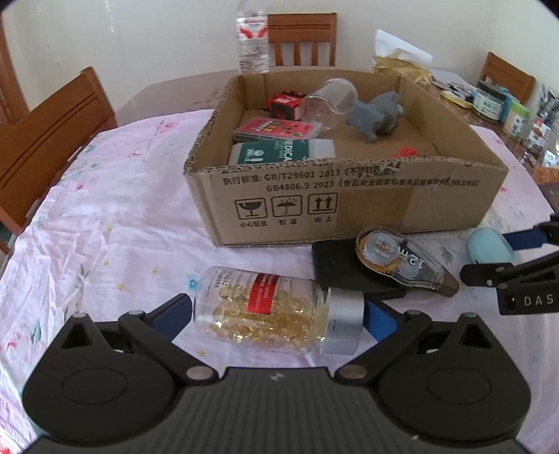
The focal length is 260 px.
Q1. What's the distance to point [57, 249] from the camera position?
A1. Approx. 0.209 metres.

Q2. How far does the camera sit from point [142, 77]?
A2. Approx. 1.052 metres.

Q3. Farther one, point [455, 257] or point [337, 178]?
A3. Point [455, 257].

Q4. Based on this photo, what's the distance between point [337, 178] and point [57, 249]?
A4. Approx. 0.287 metres.

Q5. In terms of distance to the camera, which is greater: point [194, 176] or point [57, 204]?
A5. Point [57, 204].

